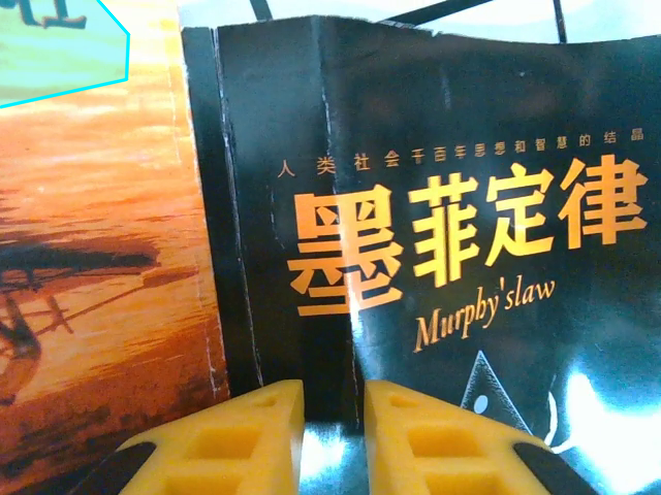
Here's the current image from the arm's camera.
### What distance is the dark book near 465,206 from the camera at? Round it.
about 4 in

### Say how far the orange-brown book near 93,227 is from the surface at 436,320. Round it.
about 3 in

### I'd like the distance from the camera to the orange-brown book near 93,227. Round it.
about 3 in

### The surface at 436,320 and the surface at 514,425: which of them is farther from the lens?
the surface at 514,425

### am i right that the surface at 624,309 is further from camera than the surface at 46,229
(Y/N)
Y

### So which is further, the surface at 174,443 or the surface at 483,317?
the surface at 483,317

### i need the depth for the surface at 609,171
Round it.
about 5 in

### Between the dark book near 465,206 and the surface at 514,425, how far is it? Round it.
about 3 in

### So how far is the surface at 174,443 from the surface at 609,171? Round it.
about 5 in

